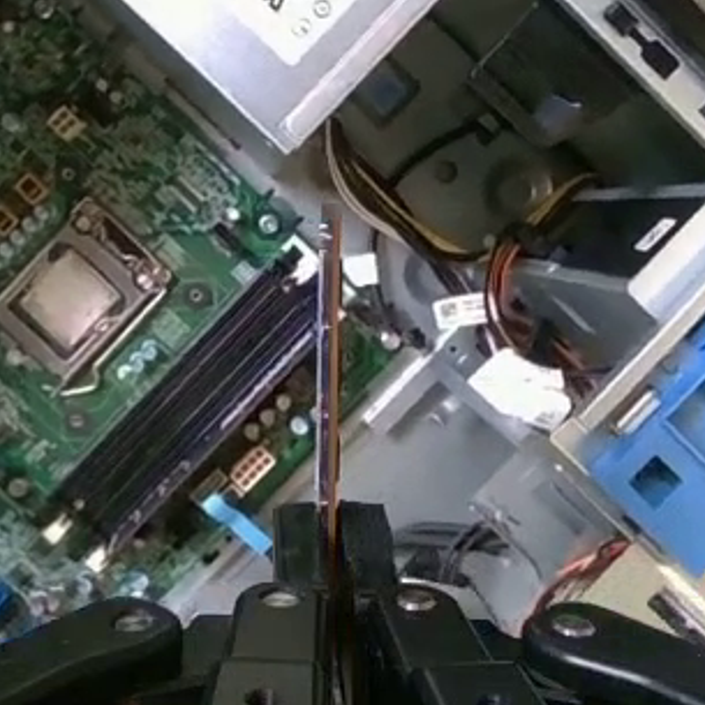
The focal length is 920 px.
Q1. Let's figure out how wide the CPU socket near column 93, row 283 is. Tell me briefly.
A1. The CPU socket near column 93, row 283 has a width of 2.7 inches.

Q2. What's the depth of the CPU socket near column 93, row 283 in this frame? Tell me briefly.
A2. The range from the camera to the CPU socket near column 93, row 283 is 15.3 inches.

